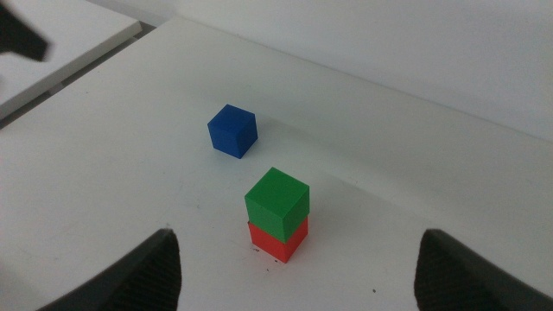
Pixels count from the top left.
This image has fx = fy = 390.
> am i left of the blue cube
no
> Find the depth of the blue cube. Use cm. Reply in plain English.
Estimated at 53.8 cm.
